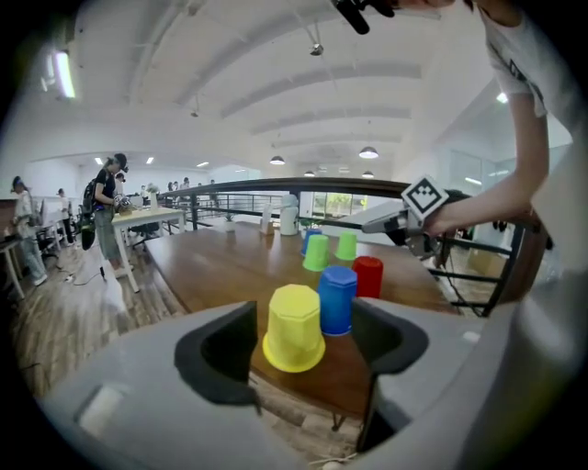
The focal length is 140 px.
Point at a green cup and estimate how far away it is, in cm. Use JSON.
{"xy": [317, 250], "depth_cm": 32.7}
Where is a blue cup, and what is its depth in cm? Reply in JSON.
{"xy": [337, 286], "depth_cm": 15.4}
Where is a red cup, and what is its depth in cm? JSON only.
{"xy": [368, 268], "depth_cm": 19.7}
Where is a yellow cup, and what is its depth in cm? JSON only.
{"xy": [292, 340], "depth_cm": 10.9}
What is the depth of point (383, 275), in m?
0.307
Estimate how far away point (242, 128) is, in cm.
397.1
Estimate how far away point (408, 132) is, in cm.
286.7
